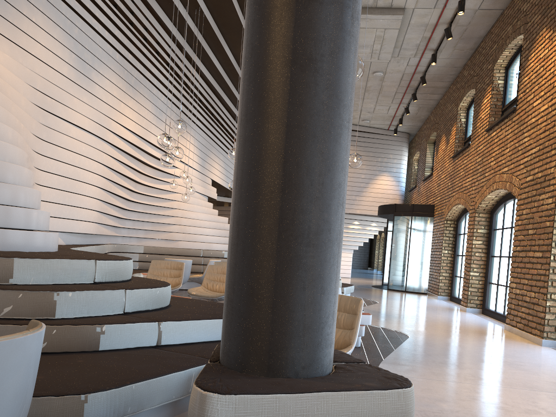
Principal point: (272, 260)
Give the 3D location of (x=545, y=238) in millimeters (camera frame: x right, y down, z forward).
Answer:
(3907, -317, 6839)

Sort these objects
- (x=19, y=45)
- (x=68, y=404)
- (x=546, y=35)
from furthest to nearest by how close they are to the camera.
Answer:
(x=546, y=35) > (x=19, y=45) > (x=68, y=404)

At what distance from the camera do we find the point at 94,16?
677cm

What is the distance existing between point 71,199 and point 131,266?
3153 mm

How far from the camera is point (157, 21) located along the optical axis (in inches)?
357

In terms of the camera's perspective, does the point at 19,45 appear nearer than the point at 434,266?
Yes

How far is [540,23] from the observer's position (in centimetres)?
770

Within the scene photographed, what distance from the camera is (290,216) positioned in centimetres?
140

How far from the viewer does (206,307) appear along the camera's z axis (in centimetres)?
396

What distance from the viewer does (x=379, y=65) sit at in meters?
12.8

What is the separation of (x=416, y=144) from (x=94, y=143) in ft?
49.4

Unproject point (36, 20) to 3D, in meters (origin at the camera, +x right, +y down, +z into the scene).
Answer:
(-2.69, -2.73, 5.45)

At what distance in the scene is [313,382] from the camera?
4.53 ft

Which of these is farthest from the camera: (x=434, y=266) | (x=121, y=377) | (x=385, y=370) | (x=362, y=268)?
(x=362, y=268)

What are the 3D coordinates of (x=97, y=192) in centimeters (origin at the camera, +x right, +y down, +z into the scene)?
(-266, -103, 727)

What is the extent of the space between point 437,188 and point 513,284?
709 cm

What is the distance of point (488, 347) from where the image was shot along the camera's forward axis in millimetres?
6246

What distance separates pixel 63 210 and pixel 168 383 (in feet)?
14.8

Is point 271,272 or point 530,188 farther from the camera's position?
point 530,188

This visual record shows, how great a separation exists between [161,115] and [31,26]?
408 centimetres

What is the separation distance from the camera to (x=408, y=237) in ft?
49.2

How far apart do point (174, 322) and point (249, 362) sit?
190cm

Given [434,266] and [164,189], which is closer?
[164,189]
